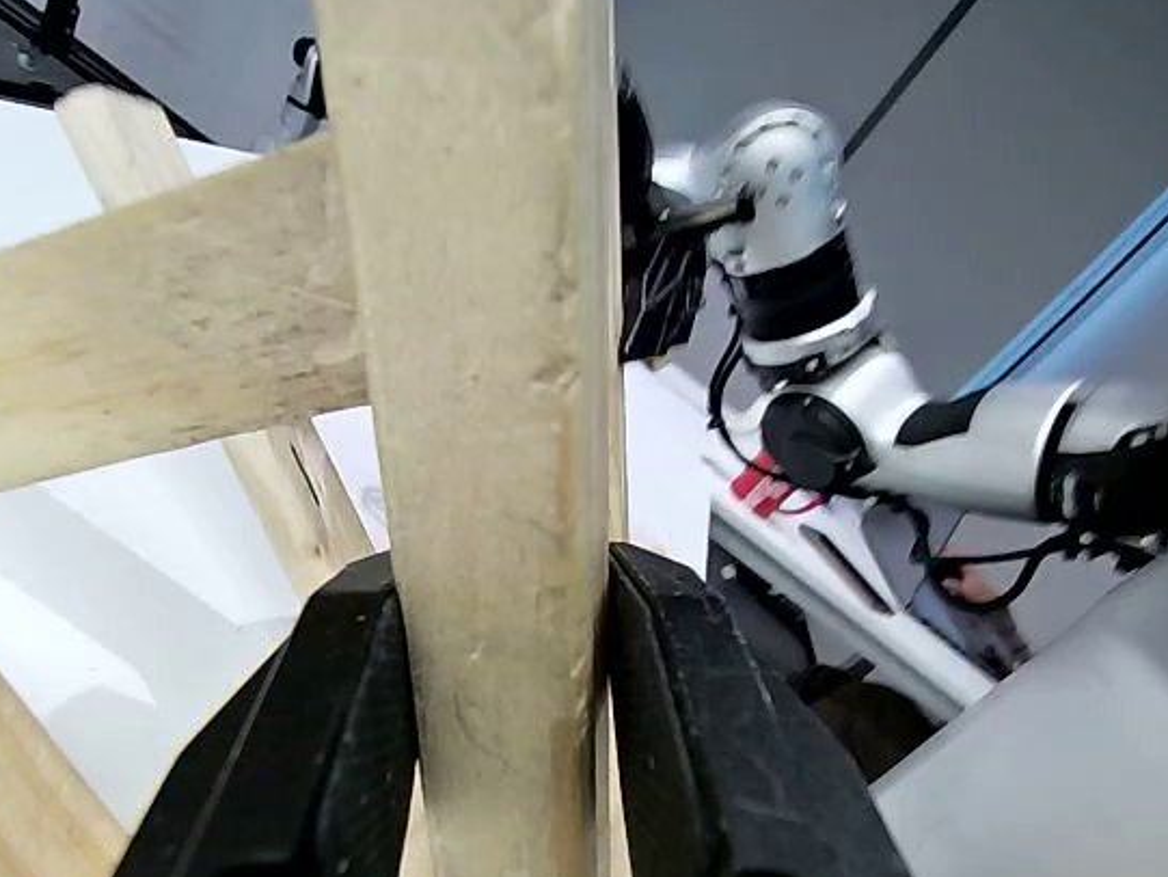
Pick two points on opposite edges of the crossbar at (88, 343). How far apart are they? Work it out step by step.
Actual size ≈ 3.1 cm
Edges: (62, 232), (117, 460)
Size in pixels = √((117 - 62)² + (460 - 232)²) = 235 px
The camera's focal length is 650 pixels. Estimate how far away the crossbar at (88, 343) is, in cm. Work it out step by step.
Distance from the camera = focal length × actual size / size in pixels = 650 × 3.1 / 235 = 8.6 cm
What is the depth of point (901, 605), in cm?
85.6
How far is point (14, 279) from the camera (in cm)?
8.4
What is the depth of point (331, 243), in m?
0.075
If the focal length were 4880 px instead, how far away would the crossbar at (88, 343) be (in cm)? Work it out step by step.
Distance from the camera = focal length × actual size / size in pixels = 4880 × 3.1 / 235 = 64.4 cm
